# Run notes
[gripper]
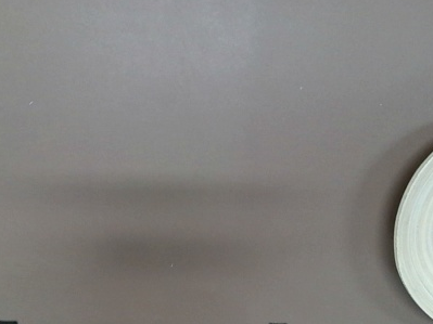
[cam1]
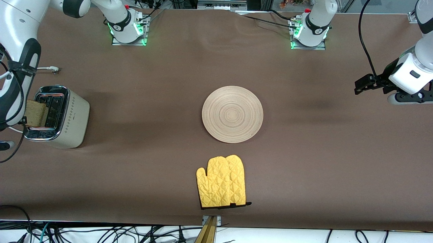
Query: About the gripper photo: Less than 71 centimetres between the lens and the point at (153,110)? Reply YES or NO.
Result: YES.
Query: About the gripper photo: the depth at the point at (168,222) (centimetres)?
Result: 55 centimetres.
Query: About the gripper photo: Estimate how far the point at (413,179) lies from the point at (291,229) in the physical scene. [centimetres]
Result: 16 centimetres.
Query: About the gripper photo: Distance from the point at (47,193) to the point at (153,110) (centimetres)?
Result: 18 centimetres.
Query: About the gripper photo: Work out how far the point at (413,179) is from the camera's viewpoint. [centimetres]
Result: 54 centimetres.
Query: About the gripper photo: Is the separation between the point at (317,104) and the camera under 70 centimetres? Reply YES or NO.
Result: YES.
